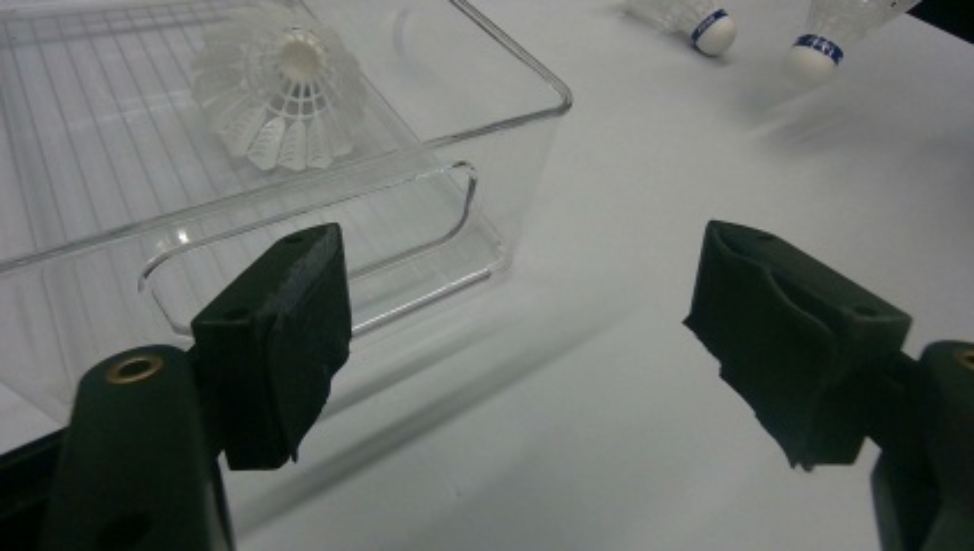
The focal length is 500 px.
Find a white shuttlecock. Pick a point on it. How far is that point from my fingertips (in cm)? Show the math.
Where the fingertips would meet: at (509, 254), depth ≈ 10.8 cm
White shuttlecock: at (279, 86), depth ≈ 22.5 cm
Ahead = object depth - fingertip depth = 22.5 - 10.8 = 11.7 cm
Right of the fingertips ≈ -9.9 cm
Down from the fingertips ≈ -8.2 cm
Straight-line distance = √(ahead² + right² + down²) = √(11.7² + (-9.9)² + (-8.2)²) = 17.4 cm
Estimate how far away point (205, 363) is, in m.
0.070
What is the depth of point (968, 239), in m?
0.271
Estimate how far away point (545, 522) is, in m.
0.147
